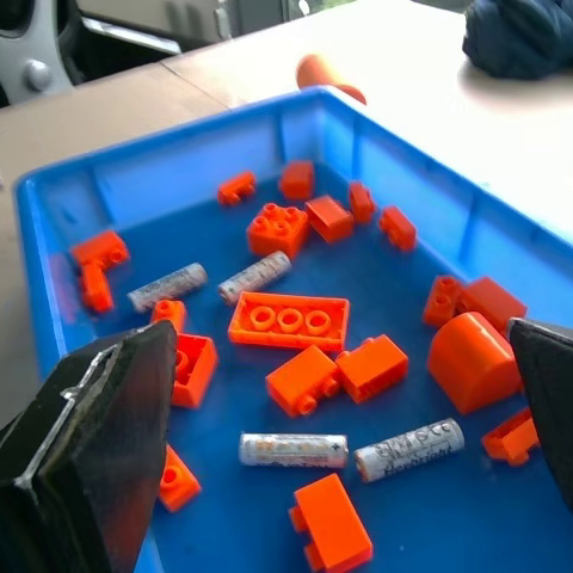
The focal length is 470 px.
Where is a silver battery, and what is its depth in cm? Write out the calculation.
Location: (276, 263)
Edge pixels: (222, 296), (288, 258)
Span in pixels = √((288 - 222)² + (296 - 258)²) = 76 px
Real span ≈ 4.7 cm
Depth = focal length × real span / span in pixels = 470 × 4.7 / 76 = 29.1 cm
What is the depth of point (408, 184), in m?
0.294
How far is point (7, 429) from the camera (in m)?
0.063
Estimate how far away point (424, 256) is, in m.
0.292
